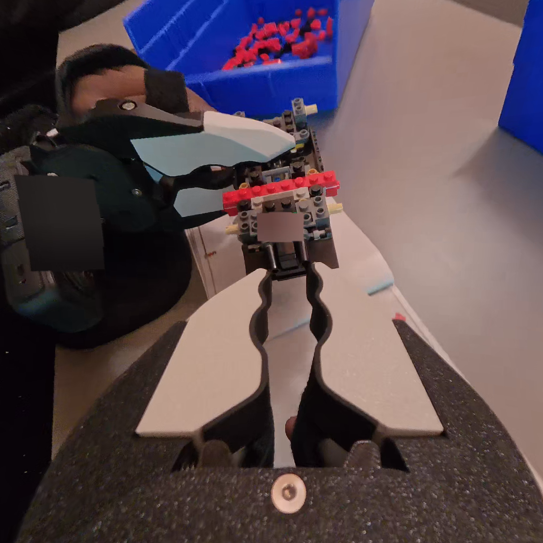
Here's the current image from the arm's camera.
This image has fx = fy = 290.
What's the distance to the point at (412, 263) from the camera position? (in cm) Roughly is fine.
21 cm
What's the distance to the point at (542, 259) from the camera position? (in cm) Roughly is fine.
18 cm
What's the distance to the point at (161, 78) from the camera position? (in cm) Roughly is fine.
19 cm
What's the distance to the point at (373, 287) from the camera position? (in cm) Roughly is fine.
20 cm
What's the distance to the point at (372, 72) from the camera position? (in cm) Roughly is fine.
36 cm
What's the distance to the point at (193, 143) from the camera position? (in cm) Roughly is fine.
17 cm
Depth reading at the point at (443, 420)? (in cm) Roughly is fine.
6 cm
